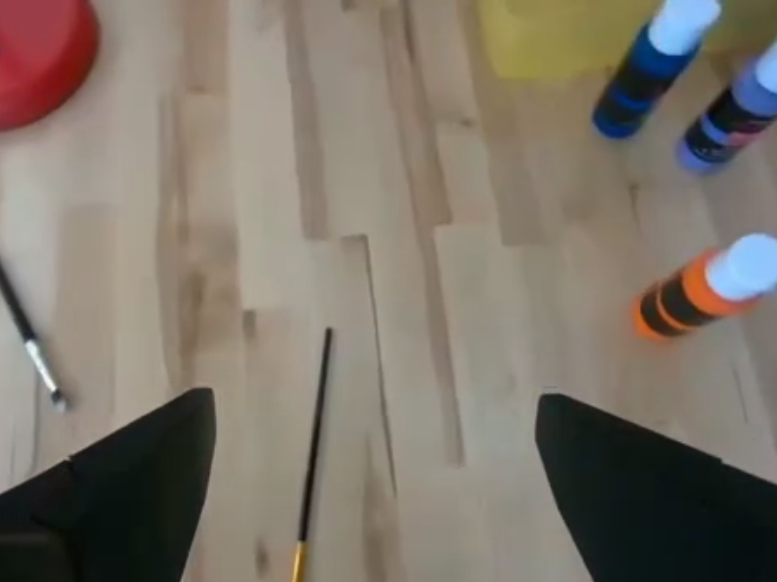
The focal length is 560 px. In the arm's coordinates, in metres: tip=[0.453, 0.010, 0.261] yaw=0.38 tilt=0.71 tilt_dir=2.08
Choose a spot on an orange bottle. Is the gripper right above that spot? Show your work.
Orange bottle: at (731, 276)
Where the gripper would land: (390, 489)
Error right in the picture ≈ 0.162 m
Error up in the picture ≈ 0.086 m
Picture right, in the arm's axes = (cos(yaw), sin(yaw)) = (cos(0.38), sin(0.38)) = (0.929, 0.371)
Picture up, in the arm's axes = (-sin(yaw), cos(yaw)) = (-0.371, 0.929)
Move = error right × picture right + error up × picture up = 0.162 × (0.929, 0.371) + 0.086 × (-0.371, 0.929) = (0.119, 0.140) m
New position = tip + move = (0.453, 0.010) + (0.119, 0.140) = (0.572, 0.150) m
Length of the move = √(0.119² + 0.140²) = 0.184 m
Lined up (within 0.02 m)? 0.184 ≥ 0.02, so no
